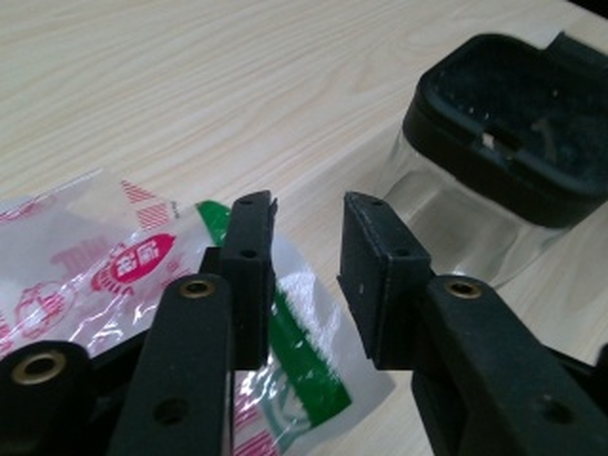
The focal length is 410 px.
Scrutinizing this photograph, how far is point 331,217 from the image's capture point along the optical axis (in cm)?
22.1

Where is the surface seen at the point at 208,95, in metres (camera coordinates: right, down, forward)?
(-0.062, -0.085, 0.262)

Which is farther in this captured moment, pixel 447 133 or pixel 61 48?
pixel 61 48

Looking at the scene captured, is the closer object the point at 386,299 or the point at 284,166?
the point at 386,299

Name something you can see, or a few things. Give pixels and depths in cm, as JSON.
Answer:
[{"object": "packet", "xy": [67, 284], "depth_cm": 13.1}]

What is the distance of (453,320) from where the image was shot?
0.07 m

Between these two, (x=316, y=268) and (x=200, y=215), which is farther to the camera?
(x=316, y=268)

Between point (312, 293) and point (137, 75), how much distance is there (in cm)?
21.7

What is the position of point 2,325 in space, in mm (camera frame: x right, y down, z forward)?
(-93, 30, 122)

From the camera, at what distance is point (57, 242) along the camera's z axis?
0.13 m

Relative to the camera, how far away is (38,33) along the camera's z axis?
27.4 centimetres

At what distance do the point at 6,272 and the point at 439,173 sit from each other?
6.03 inches

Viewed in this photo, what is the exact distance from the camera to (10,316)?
0.403 ft

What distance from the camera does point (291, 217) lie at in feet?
0.71

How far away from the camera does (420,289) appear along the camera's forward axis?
0.08 m

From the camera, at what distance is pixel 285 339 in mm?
112

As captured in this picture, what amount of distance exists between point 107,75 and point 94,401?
253 mm

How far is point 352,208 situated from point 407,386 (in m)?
0.11
